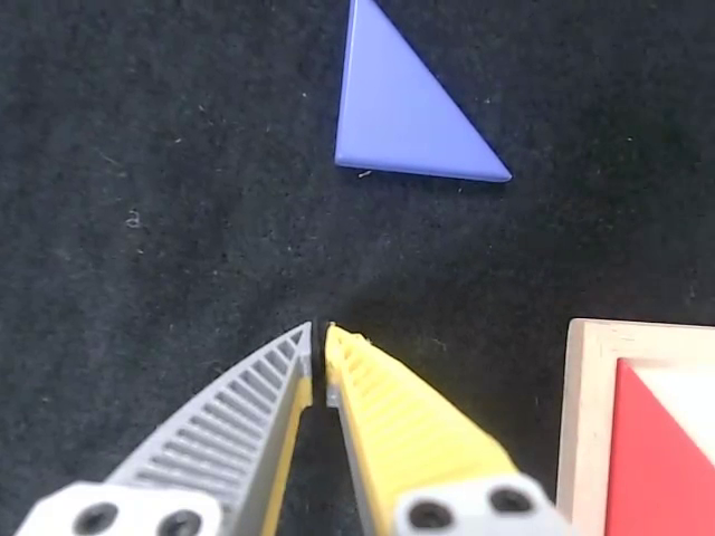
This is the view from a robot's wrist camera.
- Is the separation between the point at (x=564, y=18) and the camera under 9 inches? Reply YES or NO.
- YES
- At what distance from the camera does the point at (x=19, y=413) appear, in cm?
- 14.0 centimeters
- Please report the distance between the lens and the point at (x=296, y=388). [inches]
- 4.5 inches
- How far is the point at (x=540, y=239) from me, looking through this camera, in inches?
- 5.9 inches
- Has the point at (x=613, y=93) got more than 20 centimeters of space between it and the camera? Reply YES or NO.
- NO
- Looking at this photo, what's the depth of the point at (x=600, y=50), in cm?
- 15.0 centimeters
